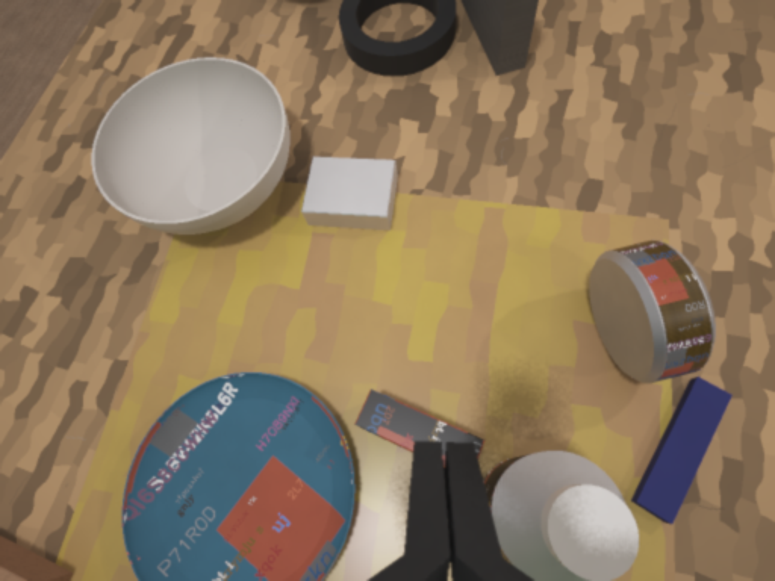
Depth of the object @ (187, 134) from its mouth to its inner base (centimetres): 5.9
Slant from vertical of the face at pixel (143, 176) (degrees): 44
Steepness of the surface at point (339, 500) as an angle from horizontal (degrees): 31
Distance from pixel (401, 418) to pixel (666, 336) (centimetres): 15.8
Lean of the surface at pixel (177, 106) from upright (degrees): 33
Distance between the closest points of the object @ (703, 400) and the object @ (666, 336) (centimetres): 1.8
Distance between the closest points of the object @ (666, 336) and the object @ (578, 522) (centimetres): 7.3
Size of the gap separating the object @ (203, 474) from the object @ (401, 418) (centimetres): 1.1
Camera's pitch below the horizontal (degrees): 68
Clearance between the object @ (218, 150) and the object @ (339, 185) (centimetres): 2.0
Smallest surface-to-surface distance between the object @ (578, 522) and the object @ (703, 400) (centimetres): 3.7
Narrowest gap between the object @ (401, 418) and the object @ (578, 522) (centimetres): 0.9
